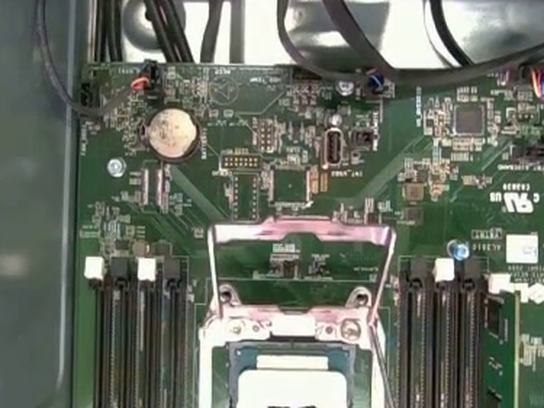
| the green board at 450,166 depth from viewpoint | 23.9 centimeters |
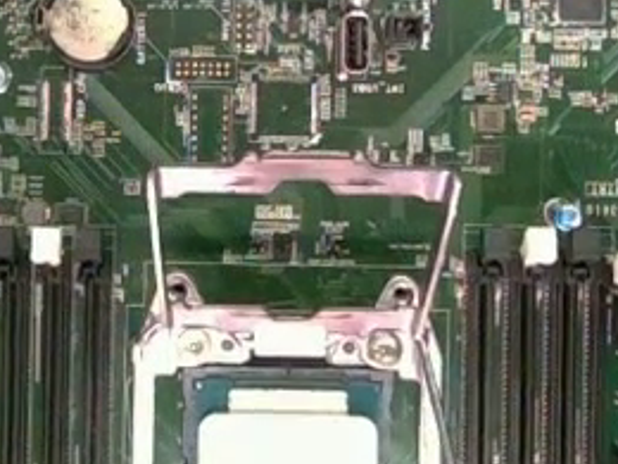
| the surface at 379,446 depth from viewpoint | 23.3 centimeters |
